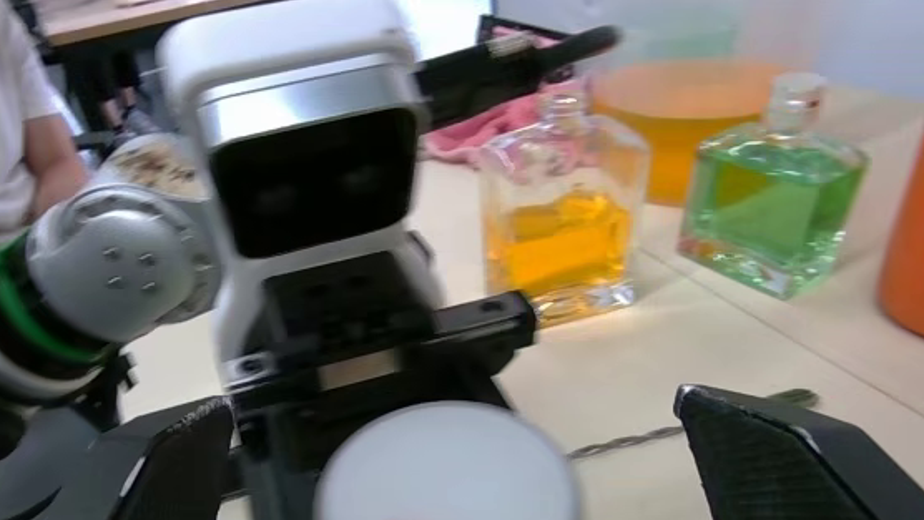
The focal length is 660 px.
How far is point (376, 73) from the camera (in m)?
0.118
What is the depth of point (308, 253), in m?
0.147
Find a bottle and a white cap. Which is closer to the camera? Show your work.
Bottle: pixel (776, 185), depth ≈ 40.4 cm
White cap: pixel (462, 475), depth ≈ 9.1 cm
Depths: 9.1 < 40.4
Closer: white cap
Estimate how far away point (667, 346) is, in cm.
40.9
